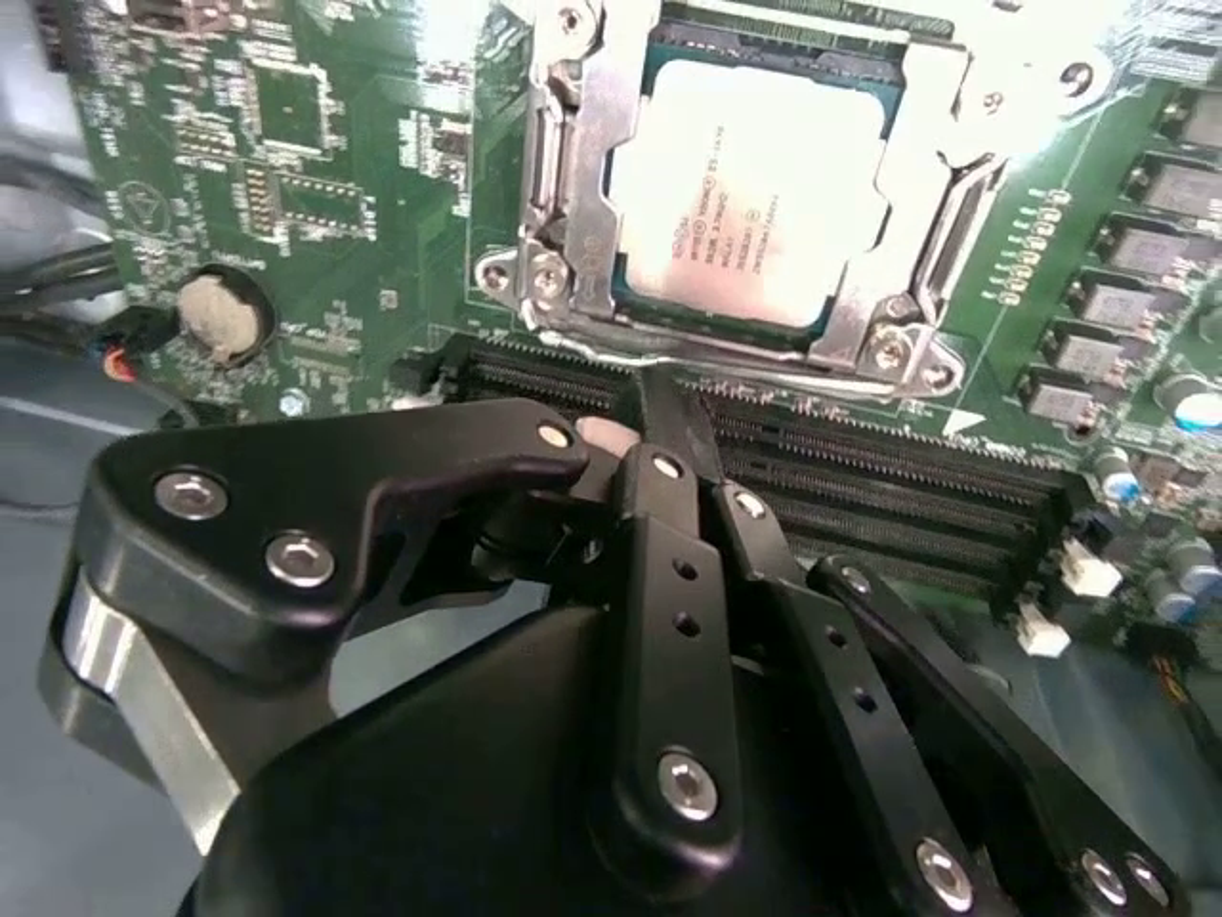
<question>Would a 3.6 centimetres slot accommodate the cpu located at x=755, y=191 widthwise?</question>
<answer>No</answer>
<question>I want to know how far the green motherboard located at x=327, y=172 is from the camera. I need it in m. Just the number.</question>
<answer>0.158</answer>
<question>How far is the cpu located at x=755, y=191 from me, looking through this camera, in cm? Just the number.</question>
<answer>13.4</answer>
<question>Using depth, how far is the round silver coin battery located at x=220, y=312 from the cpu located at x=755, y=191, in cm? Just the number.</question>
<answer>12.5</answer>
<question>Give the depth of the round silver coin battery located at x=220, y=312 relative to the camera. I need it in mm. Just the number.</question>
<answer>177</answer>
